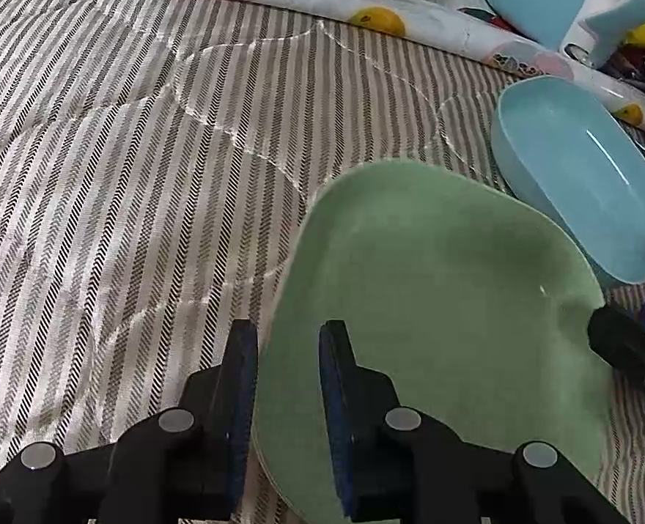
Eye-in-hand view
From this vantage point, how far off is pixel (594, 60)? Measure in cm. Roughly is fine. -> Pixel (594, 60) sits about 31 cm away.
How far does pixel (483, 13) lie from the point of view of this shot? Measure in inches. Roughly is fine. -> 13 in or so.
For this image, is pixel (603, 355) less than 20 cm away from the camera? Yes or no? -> Yes
